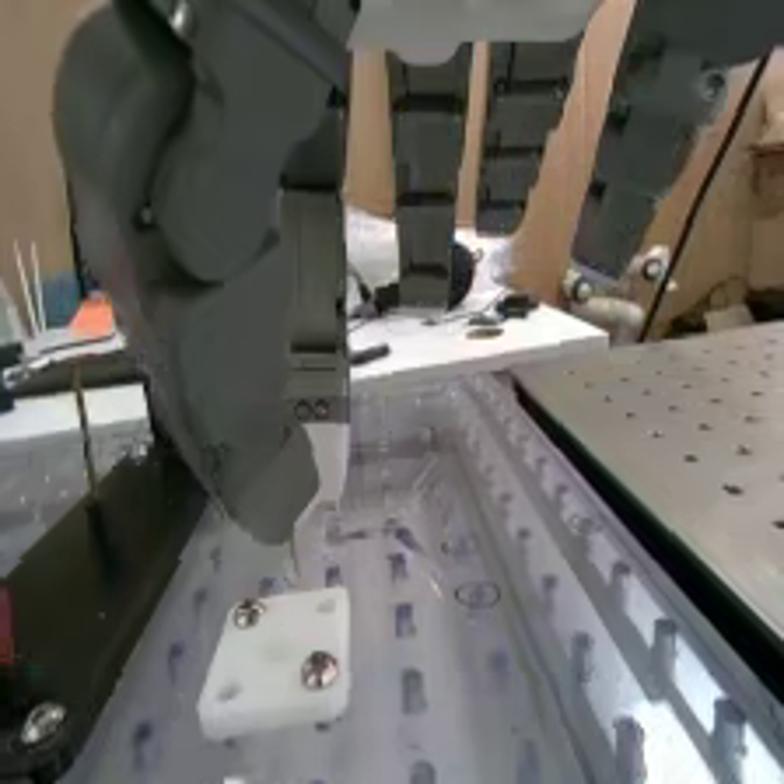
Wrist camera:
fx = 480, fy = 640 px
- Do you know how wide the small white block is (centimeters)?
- Approximately 4.0cm
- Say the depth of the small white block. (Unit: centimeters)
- Approximately 13.4cm
